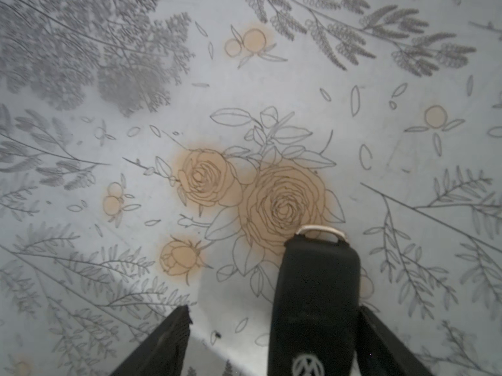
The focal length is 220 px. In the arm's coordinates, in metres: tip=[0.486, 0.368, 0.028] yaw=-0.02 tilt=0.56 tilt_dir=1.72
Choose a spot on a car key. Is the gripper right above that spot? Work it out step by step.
Car key: pixel (315, 302)
Going straight down, the gripper lands at: (271, 318)
Offset right in the image ≈ 0.018 m
Offset up in the image ≈ 0.013 m
Image right, in the arm's axes = (cos(yaw), sin(yaw)) = (cos(-0.02), sin(-0.02)) = (1.000, -0.020)
Image up, in the arm's axes = (-sin(yaw), cos(yaw)) = (0.020, 1.000)
Move = offset right × image right + offset up × image up = 0.018 × (1.000, -0.020) + 0.013 × (0.020, 1.000) = (0.018, 0.013) m
New position = tip + move = (0.486, 0.368) + (0.018, 0.013) = (0.504, 0.381) m
Distance to move = √(0.018² + 0.013²) = 0.022 m
Lined up (within 0.02 m)? 0.022 ≥ 0.02, so no
